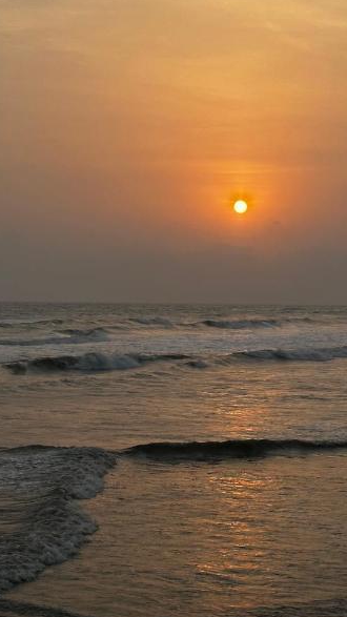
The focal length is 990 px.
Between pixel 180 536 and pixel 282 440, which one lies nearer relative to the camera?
pixel 180 536

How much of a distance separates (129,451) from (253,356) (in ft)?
99.2

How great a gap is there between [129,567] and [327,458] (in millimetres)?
8046

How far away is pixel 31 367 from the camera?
3952cm

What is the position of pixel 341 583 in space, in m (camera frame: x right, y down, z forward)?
(1.70, 2.79, 9.97)

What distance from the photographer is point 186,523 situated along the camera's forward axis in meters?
12.5

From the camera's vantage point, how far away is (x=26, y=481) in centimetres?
1524

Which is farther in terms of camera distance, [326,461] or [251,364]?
[251,364]

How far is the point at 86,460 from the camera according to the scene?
55.9 feet

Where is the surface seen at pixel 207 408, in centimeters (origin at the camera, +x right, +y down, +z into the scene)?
(92, 270, 2672)

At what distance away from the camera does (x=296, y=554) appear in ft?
36.3

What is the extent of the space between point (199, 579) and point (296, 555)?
1.45 metres

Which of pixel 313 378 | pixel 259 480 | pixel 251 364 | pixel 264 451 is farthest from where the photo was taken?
pixel 251 364

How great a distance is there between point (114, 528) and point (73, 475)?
3203mm

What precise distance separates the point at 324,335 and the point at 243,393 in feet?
125

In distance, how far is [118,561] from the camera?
10755mm

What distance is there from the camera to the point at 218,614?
9.03 metres

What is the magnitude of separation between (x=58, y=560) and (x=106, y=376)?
2637 centimetres

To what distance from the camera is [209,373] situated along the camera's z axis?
39263 mm

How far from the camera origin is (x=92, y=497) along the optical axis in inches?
564

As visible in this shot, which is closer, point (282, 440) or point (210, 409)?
point (282, 440)

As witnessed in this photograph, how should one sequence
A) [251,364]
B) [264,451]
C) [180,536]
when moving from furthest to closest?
1. [251,364]
2. [264,451]
3. [180,536]

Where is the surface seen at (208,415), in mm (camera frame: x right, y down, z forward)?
(884, 2694, 24831)
